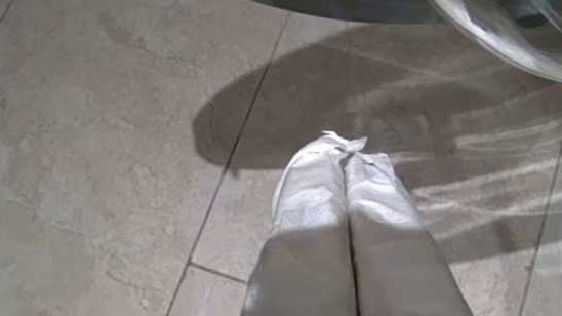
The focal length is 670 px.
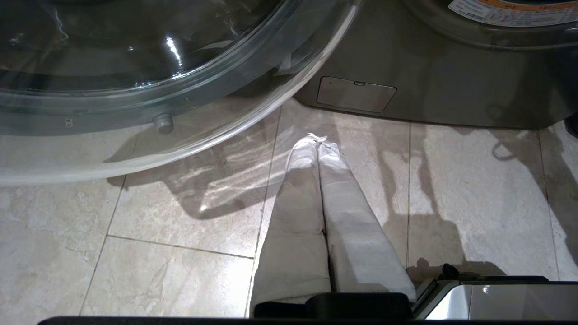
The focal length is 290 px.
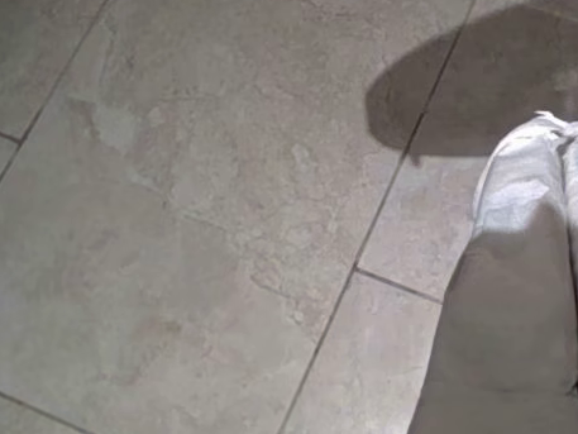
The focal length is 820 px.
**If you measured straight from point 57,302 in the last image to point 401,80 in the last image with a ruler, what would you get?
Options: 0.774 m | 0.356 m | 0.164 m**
0.356 m

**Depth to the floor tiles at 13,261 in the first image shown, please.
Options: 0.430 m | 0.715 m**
0.715 m

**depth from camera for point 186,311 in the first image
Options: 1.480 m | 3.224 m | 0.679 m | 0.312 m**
0.679 m

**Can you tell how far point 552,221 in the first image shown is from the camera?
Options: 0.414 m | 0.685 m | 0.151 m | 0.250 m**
0.685 m

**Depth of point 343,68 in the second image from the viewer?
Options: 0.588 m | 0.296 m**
0.588 m

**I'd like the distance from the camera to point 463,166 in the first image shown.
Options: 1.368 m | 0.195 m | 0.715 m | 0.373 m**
0.715 m

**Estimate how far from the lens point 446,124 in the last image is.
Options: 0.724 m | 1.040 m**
0.724 m

